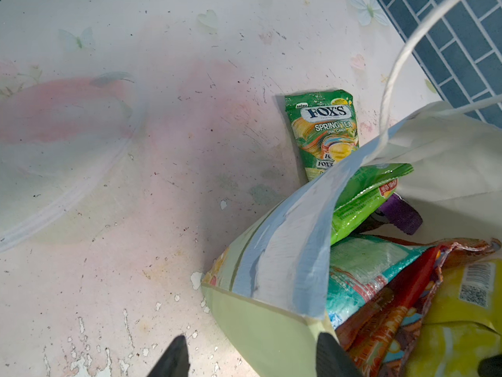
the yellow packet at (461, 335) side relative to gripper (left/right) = right
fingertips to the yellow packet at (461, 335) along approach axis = 6.6 centimeters
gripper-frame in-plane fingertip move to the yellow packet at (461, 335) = right 15.7 centimeters / down 9.1 centimeters
